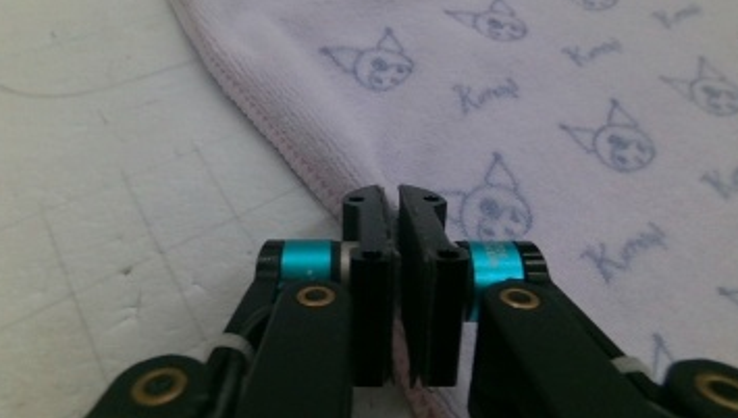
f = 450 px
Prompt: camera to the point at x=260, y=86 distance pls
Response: about 0.129 m

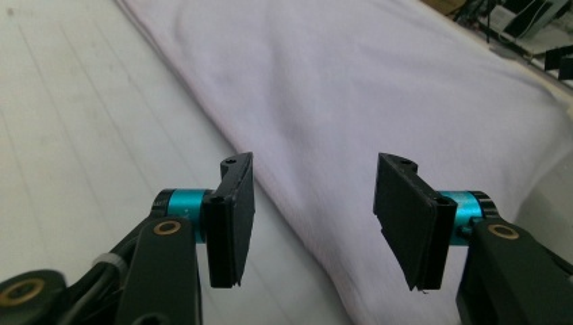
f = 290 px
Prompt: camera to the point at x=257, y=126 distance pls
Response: about 0.174 m

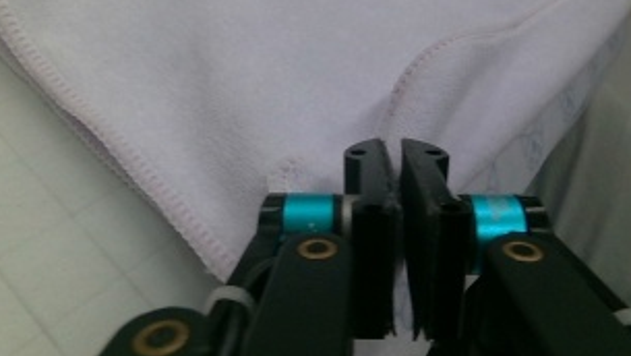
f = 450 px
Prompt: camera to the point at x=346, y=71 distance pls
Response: about 0.168 m

